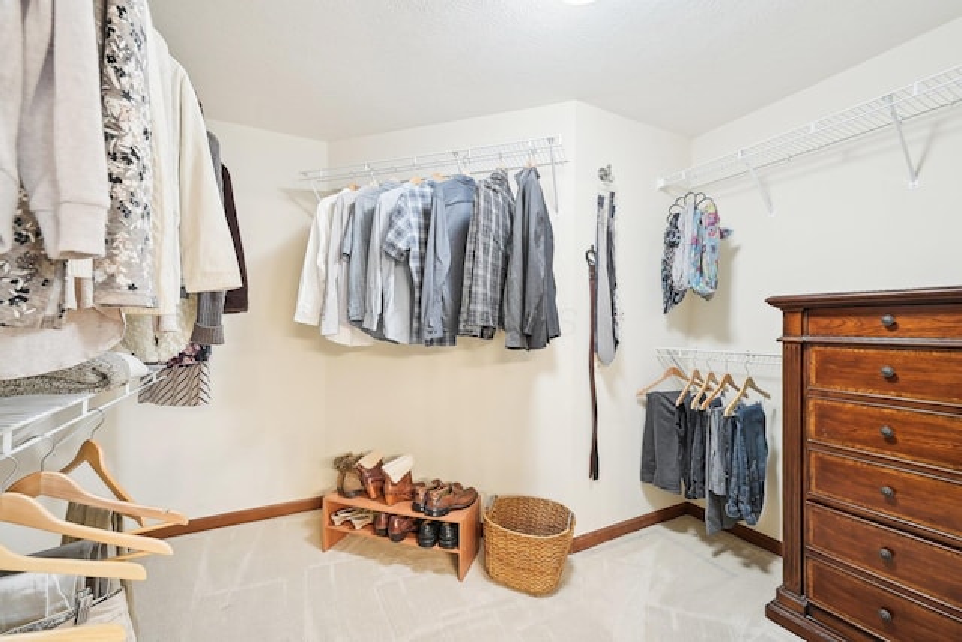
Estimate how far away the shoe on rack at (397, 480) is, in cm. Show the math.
Edge pixels: (397, 455), (397, 503)
Real span parallel to the image plane ≈ 23.1 cm
Span in pixels = 503 − 455 = 48 px
Focal length ≈ 410 px
Depth = focal length × real span / span in pixels = 410 × 23.1 / 48 = 197.3 cm
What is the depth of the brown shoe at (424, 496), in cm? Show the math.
Edge pixels: (438, 478), (413, 510)
Real span parallel to the image plane ≈ 19.1 cm
Span in pixels = √((438 − 413)² + (510 − 478)²) = 41 px
Depth = focal length × real span / span in pixels = 410 × 19.1 / 41 = 191.0 cm
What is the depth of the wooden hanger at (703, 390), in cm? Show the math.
Edge pixels: (713, 372), (693, 409)
Real span parallel to the image plane ≈ 20.1 cm
Span in pixels = √((713 − 693)² + (409 − 372)²) = 42 px
Depth = focal length × real span / span in pixels = 410 × 20.1 / 42 = 196.2 cm
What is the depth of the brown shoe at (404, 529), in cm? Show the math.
Edge pixels: (387, 527), (418, 527)
Real span parallel to the image plane ≈ 14.2 cm
Span in pixels = 418 − 387 = 31 px
Depth = focal length × real span / span in pixels = 410 × 14.2 / 31 = 187.8 cm
